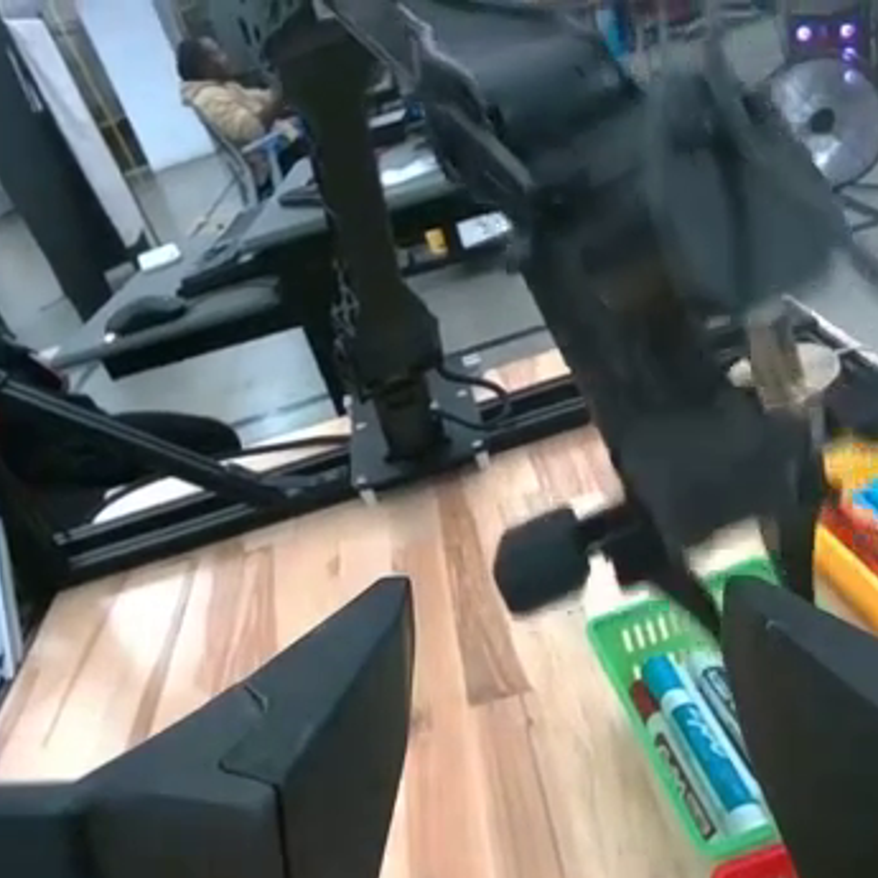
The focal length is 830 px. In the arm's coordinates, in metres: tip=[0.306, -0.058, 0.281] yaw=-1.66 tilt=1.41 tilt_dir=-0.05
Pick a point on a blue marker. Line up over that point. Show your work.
Blue marker: pixel (731, 785)
Going straight down, the gripper lands: below the image
Gap right in the image ≈ 0.044 m
Gap up in the image ≈ 0.164 m
Image right, in the arm's axes = (cos(yaw), sin(yaw)) = (cos(-1.66), sin(-1.66)) = (-0.089, -0.996)
Image up, in the arm's axes = (-sin(yaw), cos(yaw)) = (0.996, -0.089)
Move = gap right × image right + gap up × image up = 0.044 × (-0.089, -0.996) + 0.164 × (0.996, -0.089) = (0.159, -0.058) m
New position = tip + move = (0.306, -0.058) + (0.159, -0.058) = (0.465, -0.116) m
Distance to move = √(0.159² + (-0.058)²) = 0.169 m
Lined up before the move (within 0.02 m)? 0.169 ≥ 0.02, so no
